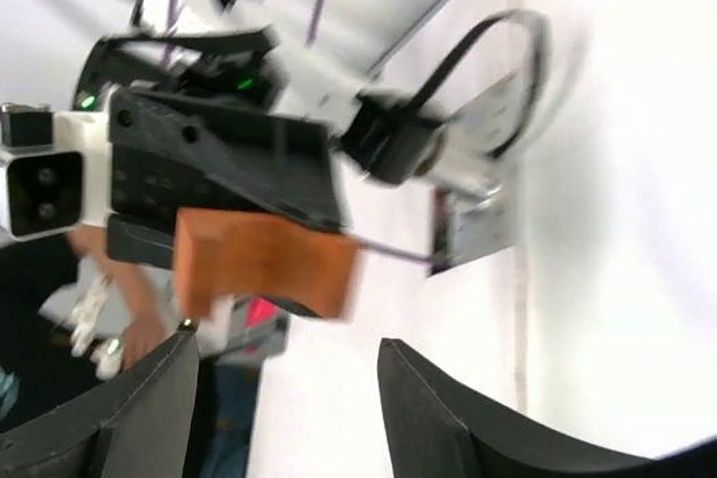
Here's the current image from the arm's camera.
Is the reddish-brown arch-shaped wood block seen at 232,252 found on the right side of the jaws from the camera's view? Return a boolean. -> False
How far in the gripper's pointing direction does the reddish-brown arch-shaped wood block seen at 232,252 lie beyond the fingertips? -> 0.05 meters.
